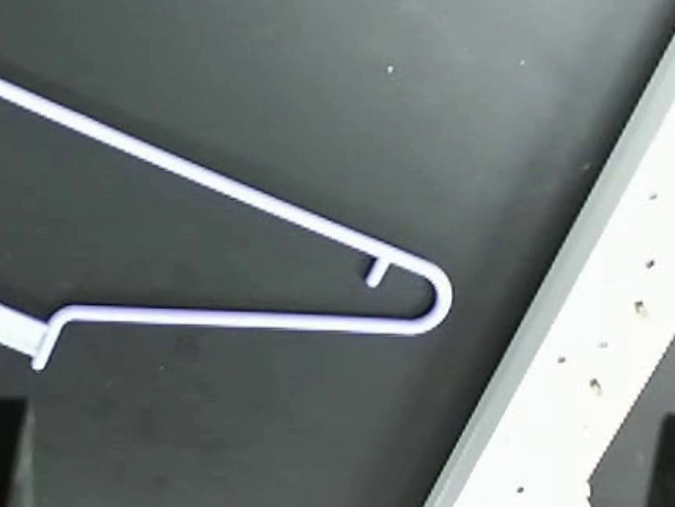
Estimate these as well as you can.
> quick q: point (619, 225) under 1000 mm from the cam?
Yes
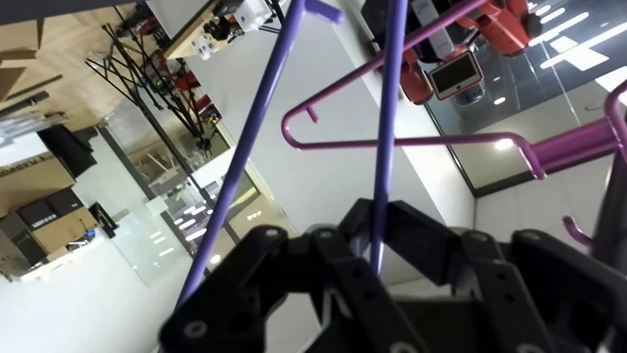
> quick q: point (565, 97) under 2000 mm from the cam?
No
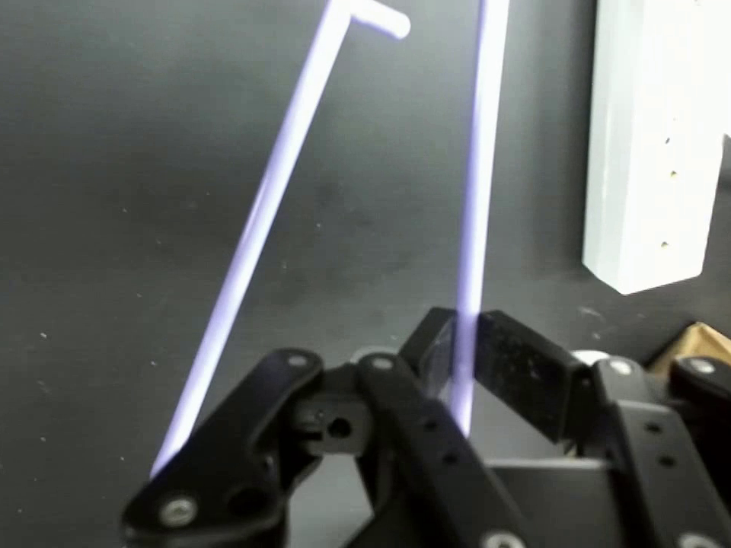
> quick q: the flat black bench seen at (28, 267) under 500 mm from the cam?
Yes
